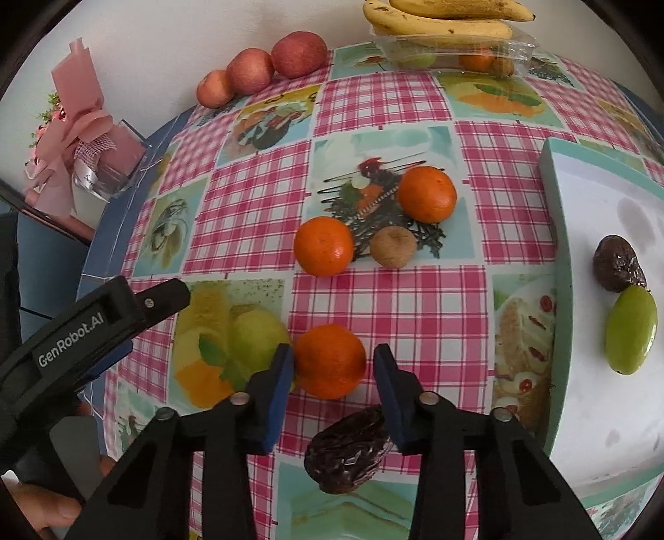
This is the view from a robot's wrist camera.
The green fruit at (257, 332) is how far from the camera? Somewhere near 131 millimeters.
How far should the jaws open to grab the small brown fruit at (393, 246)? About 23 millimeters across.
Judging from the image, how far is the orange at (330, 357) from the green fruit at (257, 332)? My estimate is 45 millimeters.
